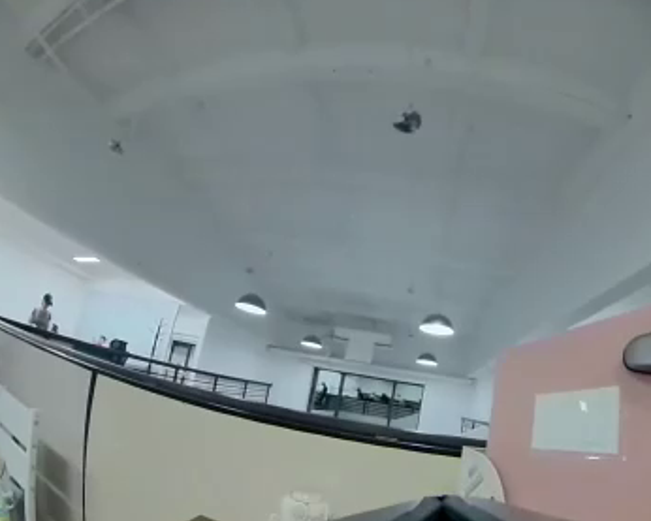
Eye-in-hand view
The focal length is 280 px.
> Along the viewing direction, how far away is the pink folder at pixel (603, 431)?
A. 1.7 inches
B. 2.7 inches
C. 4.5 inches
C.
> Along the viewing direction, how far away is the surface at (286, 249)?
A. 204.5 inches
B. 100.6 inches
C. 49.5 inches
A.
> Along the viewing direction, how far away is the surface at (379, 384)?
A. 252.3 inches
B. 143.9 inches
A.
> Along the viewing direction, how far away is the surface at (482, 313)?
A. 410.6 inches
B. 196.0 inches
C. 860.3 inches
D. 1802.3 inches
B.
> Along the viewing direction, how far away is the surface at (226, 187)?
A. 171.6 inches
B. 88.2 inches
A.
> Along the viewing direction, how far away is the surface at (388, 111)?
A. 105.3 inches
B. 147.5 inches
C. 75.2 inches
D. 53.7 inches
A.
